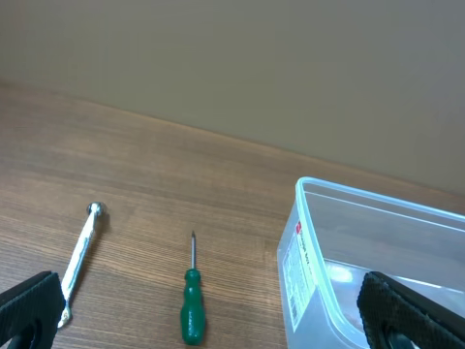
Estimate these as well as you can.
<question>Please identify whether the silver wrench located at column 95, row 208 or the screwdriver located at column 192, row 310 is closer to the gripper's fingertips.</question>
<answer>screwdriver</answer>
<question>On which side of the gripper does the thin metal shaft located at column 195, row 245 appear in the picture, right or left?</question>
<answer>left</answer>
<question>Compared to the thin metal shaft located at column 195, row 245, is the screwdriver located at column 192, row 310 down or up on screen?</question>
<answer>down</answer>
